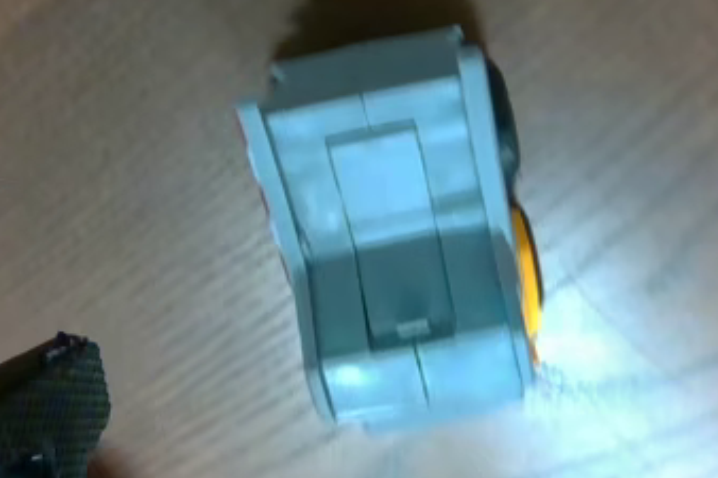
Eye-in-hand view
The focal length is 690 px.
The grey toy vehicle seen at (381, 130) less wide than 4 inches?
yes

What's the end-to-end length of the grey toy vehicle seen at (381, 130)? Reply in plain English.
Around 3.1 inches long.

